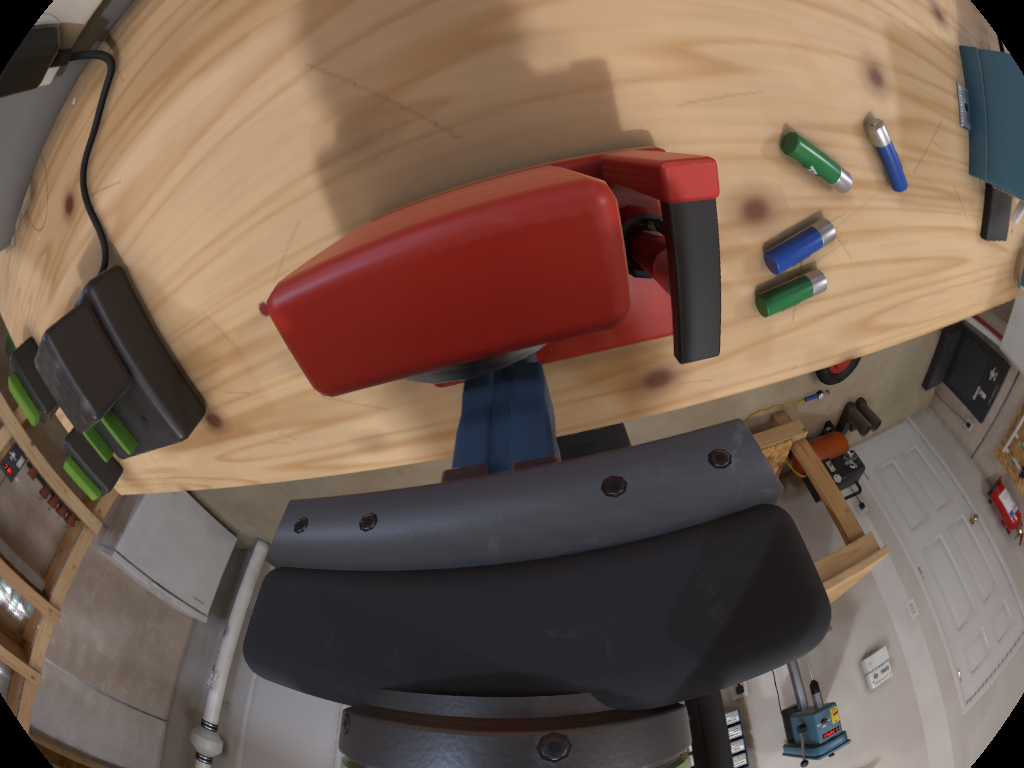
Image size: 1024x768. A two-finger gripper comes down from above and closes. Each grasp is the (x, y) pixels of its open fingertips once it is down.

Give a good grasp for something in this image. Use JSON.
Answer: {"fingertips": [[736, 265], [843, 220]]}

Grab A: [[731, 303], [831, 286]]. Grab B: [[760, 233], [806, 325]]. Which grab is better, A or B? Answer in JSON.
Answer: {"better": "A", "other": "blocked"}

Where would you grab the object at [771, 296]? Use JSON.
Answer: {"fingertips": [[742, 317], [827, 264]]}

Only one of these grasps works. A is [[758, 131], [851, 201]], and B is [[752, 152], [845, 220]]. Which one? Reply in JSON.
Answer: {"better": "A", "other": "misses"}

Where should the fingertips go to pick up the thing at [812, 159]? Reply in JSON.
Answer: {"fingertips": [[805, 192], [820, 135]]}

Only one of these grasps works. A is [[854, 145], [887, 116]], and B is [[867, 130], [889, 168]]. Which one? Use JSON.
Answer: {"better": "A", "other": "too_narrow"}

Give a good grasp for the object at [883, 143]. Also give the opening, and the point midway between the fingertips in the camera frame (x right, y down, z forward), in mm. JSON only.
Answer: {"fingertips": [[864, 167], [896, 143]], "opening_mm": 45, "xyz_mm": [222, -137, 100]}

